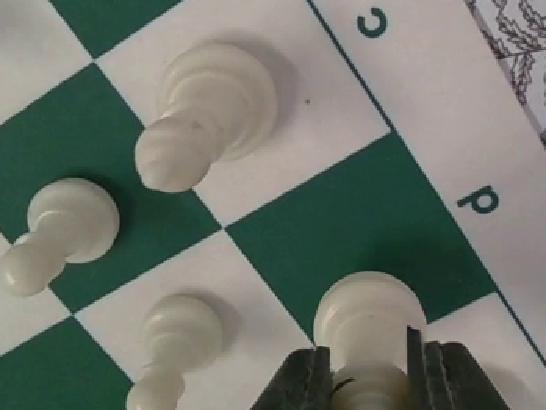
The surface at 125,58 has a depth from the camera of 0.12 meters.
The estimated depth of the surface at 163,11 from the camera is 0.11 meters.
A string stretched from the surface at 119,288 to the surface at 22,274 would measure 0.03 meters.
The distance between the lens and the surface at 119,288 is 0.14 meters.
